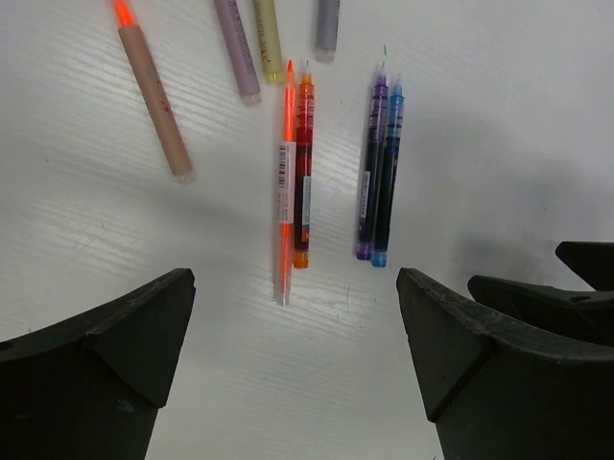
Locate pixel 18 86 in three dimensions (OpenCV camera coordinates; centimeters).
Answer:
(-14.2, -7.3, 18.1)

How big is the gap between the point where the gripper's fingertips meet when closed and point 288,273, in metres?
0.087

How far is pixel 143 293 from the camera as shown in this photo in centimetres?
11.4

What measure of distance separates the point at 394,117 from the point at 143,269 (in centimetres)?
17.6

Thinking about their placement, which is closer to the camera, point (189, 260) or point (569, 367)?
point (569, 367)

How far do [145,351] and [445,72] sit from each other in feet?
0.770

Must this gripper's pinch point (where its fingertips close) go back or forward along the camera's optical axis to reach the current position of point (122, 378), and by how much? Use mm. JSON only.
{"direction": "back", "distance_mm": 54}

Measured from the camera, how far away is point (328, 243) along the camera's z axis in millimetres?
244

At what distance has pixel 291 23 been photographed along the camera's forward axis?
0.209 meters

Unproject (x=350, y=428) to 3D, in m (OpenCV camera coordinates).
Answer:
(0.031, 0.146, 0.281)

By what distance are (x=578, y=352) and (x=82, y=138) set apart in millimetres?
221

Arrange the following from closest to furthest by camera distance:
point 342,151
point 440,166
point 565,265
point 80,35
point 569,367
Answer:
point 569,367 < point 80,35 < point 342,151 < point 440,166 < point 565,265

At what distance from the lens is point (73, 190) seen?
19.8cm

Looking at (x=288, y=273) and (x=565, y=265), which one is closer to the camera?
(x=288, y=273)

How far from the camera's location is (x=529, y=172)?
275 millimetres

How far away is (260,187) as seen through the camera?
22.4 centimetres

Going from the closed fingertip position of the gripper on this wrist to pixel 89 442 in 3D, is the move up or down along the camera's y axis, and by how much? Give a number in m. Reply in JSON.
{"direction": "down", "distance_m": 0.030}

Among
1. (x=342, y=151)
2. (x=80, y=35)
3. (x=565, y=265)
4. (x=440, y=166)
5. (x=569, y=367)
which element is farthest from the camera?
(x=565, y=265)

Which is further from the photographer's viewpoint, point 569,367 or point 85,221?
point 85,221

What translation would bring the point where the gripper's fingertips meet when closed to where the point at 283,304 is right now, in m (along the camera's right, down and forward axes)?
(-0.011, 0.028, 0.094)

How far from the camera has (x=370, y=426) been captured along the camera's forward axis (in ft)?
0.939

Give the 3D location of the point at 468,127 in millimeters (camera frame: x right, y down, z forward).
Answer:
(108, -73, 254)

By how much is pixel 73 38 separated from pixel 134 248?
0.110m

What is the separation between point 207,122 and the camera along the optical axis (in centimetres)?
20.9

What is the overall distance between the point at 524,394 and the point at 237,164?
186 mm

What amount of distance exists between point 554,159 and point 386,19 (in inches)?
6.51

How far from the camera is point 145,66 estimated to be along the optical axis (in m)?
0.188
